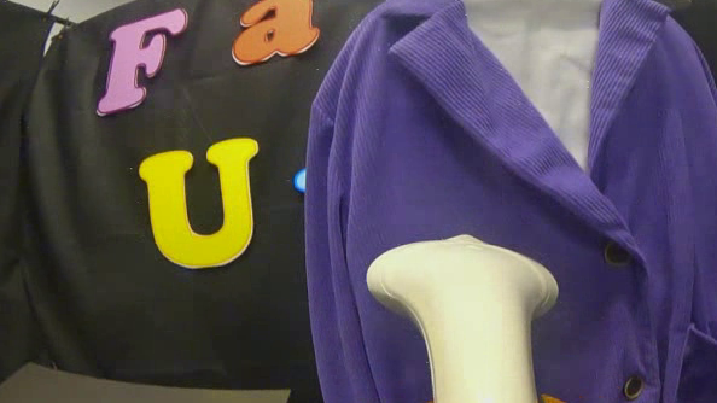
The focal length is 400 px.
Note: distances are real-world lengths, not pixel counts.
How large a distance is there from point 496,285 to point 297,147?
785 mm

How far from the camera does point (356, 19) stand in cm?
90.3

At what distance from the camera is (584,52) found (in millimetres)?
260

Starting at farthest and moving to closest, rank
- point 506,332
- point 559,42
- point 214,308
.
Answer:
point 214,308
point 559,42
point 506,332

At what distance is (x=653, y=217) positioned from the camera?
0.228 meters

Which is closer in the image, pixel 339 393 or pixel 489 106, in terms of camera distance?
pixel 489 106

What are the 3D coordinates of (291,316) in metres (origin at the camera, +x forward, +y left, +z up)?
(0.854, 0.164, -0.286)

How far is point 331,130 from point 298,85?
658 mm

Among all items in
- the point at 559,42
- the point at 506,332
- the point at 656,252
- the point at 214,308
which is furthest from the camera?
the point at 214,308

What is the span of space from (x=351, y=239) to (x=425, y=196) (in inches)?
2.33

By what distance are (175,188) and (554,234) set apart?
86.3cm

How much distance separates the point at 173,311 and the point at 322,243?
744mm

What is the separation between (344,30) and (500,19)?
2.348 feet

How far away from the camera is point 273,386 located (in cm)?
83.3

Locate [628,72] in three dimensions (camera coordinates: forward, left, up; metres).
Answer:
(0.228, -0.187, 0.116)

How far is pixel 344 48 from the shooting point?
0.302 m

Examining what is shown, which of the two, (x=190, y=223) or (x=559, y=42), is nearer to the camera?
(x=559, y=42)

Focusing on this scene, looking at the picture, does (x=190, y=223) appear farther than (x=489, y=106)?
Yes

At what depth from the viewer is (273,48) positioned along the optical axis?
899mm

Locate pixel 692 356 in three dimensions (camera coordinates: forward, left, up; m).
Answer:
(0.196, -0.241, -0.136)

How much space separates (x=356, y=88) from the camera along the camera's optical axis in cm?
28.5

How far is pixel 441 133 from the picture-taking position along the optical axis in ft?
0.844

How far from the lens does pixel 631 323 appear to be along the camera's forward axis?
21.5cm
